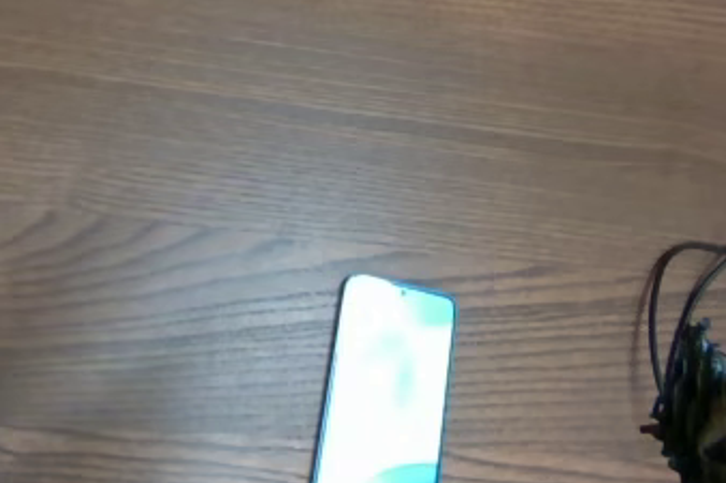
Input: How far left or right should I steer the arm to line up with the phone at (376,477) (mm)? Tell me briefly.
Output: Around 51 mm to the right.
Input: wrist camera vertical offset from the tool axis to the phone at (376,477)
Answer in mm. Tell me briefly.
Output: The phone at (376,477) is 283 mm down.
